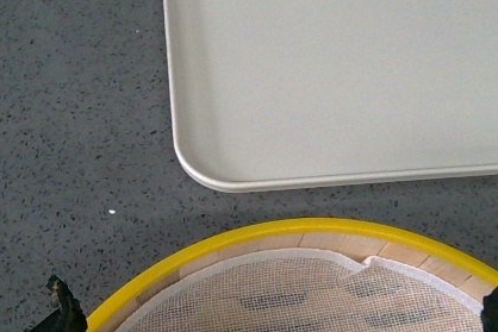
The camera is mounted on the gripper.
Prompt: After a 13 cm push forward along its pointing axis, is the end effector still shy of the tray at (x=343, y=51)?
Response: yes

Prompt: what sideways move puts the gripper in line with the tray at (x=343, y=51)? (Unit: cm) No need to be exact.
Response: 7 cm to the right

